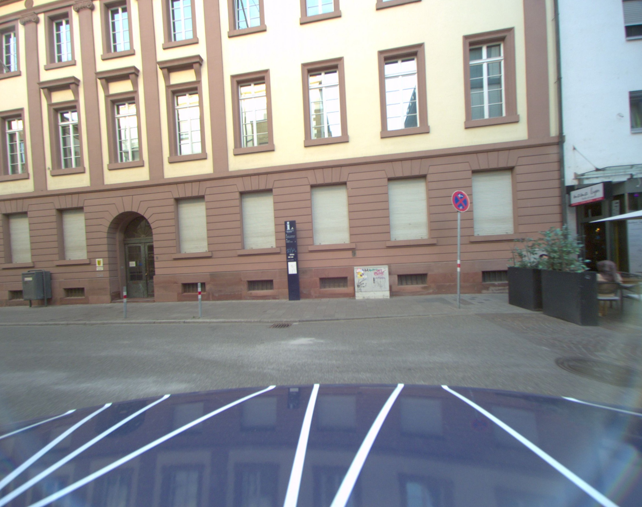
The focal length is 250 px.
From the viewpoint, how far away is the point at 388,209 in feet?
28.1

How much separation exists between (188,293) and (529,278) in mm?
10837

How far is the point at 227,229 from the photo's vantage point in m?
9.28

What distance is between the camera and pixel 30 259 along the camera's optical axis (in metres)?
10.7

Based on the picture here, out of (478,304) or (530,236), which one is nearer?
(478,304)

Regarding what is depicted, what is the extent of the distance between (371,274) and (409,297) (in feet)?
5.10

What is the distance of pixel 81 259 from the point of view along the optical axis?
33.9ft

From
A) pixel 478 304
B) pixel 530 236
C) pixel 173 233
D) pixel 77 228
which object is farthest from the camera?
pixel 77 228

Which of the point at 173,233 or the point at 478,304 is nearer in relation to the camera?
the point at 478,304

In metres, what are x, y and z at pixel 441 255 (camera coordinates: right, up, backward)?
(3.99, -0.05, -8.37)

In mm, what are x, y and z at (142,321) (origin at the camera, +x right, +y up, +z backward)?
(-5523, -2094, -7540)

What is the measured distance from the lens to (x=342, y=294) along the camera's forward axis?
28.5 feet

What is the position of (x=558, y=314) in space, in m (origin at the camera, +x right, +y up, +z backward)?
(4.81, -1.23, -5.10)

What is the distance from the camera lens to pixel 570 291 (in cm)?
482

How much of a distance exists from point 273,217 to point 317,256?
221 cm

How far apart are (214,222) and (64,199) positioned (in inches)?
265

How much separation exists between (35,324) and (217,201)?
23.0ft

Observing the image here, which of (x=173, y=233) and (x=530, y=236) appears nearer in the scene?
(x=530, y=236)

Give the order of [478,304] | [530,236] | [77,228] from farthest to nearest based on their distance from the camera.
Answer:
[77,228] > [530,236] > [478,304]

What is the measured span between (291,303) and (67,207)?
1020 cm

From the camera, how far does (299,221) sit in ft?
29.4

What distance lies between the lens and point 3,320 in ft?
28.1

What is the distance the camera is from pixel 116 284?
33.7 ft
